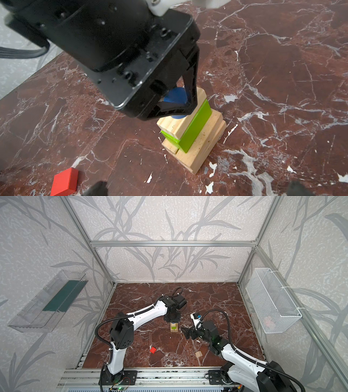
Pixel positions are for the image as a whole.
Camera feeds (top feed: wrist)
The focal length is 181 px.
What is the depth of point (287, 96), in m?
0.259
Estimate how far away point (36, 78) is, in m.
0.509
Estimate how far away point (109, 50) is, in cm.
10.1
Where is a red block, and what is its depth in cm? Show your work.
Location: (64, 183)
Edges: (53, 181), (77, 186)
Apparent span = sqrt((77 - 53)**2 + (186 - 181)**2) = 25 px
Actual span ~ 3.7 cm
Depth = focal length * actual span / apparent span = 181 * 3.7 / 25 = 26.8 cm
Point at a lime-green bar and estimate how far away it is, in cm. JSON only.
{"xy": [196, 125], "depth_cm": 21.9}
